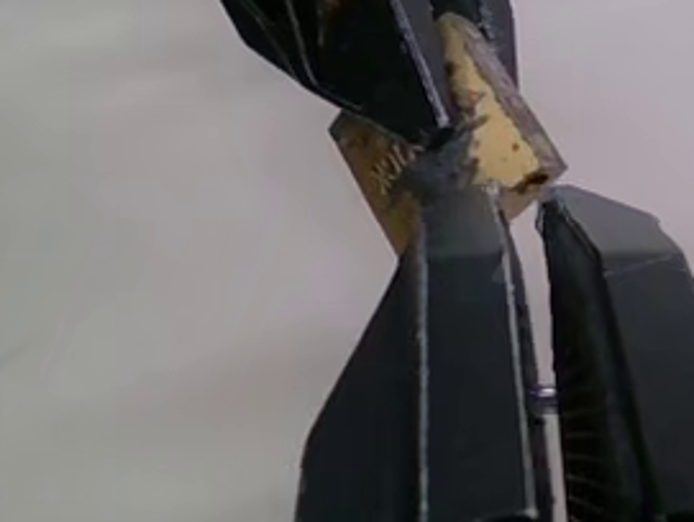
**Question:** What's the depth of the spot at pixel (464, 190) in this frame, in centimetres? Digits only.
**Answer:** 9.2

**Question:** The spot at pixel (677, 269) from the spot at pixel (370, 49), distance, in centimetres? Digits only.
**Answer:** 5.6

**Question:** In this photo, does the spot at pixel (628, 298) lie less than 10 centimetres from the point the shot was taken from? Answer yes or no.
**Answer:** yes

